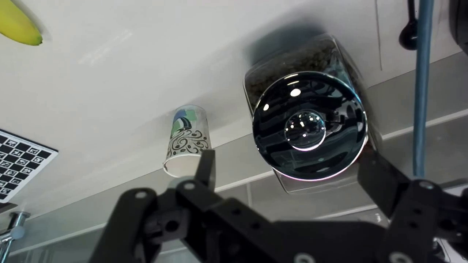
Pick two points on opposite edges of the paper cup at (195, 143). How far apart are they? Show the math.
Physical span ~ 7.3 cm
Opposite edges: (169, 137), (211, 147)
Span in the image = sqrt((211 - 169)**2 + (147 - 137)**2) = 43 px
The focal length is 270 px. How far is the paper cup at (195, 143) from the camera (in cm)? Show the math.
Distance = focal length * physical span / span in the image = 270 * 7.3 / 43 = 45.8 cm
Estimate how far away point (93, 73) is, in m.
0.414
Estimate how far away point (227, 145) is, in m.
0.607
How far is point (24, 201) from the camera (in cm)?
80.3
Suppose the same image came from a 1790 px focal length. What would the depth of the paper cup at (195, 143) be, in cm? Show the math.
Distance = focal length * physical span / span in the image = 1790 * 7.3 / 43 = 303.9 cm
